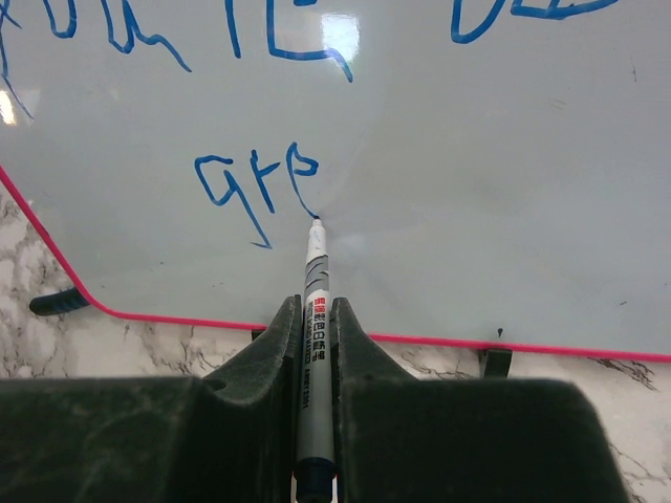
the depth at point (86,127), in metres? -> Around 0.196m
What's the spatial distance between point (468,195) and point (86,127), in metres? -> Around 0.183m
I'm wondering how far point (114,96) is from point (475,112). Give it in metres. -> Around 0.157m
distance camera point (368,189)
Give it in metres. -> Around 0.189m
